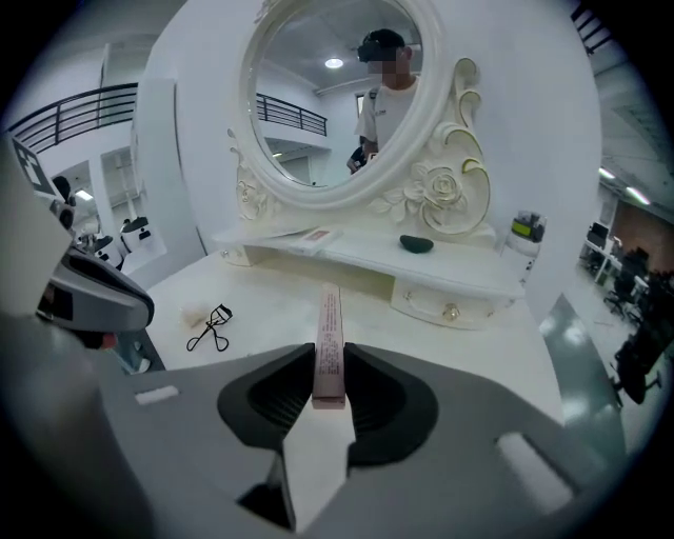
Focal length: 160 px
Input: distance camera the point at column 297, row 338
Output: Approx. 8.7 inches.
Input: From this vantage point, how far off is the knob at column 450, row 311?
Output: Approx. 7.5 inches.
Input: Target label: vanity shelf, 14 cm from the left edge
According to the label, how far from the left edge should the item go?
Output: 14 cm
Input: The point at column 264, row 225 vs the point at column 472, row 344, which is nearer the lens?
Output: The point at column 472, row 344.
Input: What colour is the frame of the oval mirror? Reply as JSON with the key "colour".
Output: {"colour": "white"}
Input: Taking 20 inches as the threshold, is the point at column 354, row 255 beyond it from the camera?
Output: No.
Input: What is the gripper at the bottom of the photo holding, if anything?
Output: It is holding a slim pink box with printed text on it.
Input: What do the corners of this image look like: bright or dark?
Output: Dark
